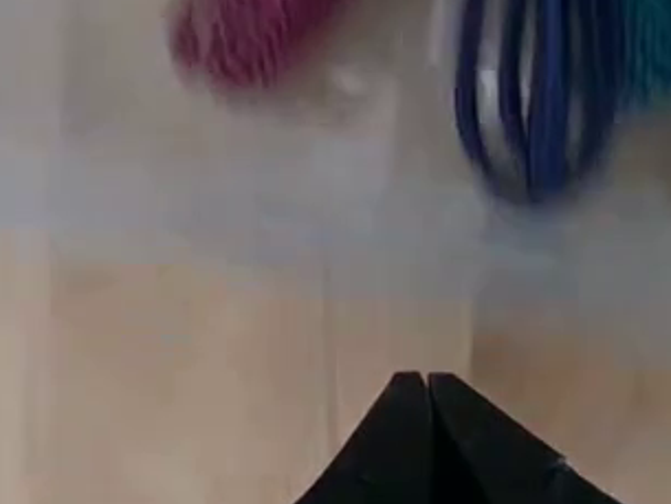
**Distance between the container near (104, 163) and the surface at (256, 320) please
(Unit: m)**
My estimate is 0.046 meters.

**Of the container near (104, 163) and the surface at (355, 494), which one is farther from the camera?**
I'd go with the container near (104, 163).

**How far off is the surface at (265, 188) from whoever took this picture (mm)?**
I'd estimate 143 millimeters.

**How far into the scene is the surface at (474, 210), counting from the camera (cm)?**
The depth is 13.2 centimeters.

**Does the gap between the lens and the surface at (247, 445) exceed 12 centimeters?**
yes

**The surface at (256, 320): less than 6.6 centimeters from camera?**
no

